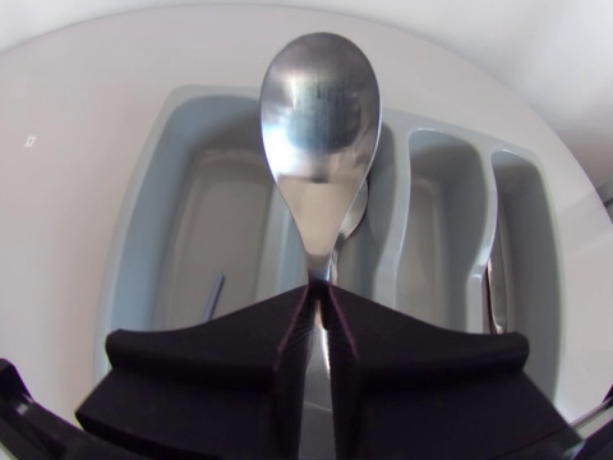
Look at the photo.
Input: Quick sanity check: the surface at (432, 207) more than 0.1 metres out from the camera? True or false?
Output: true
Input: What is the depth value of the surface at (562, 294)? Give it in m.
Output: 0.139
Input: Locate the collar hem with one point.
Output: no collar hem in this image
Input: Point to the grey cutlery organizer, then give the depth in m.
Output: (212, 217), 0.195 metres
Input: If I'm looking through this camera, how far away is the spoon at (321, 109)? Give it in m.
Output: 0.079
